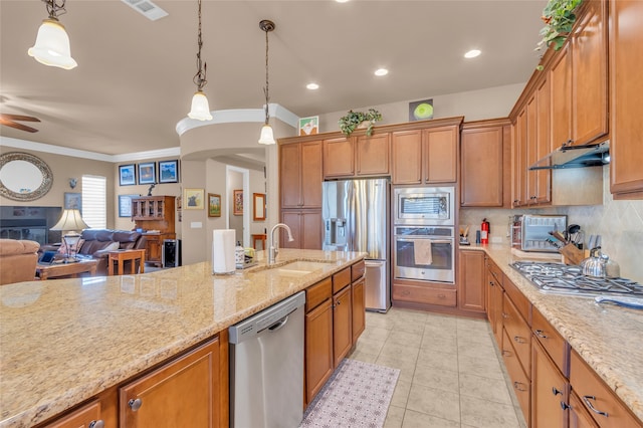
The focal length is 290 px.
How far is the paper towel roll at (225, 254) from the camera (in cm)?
179.5
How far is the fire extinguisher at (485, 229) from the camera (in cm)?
374.6
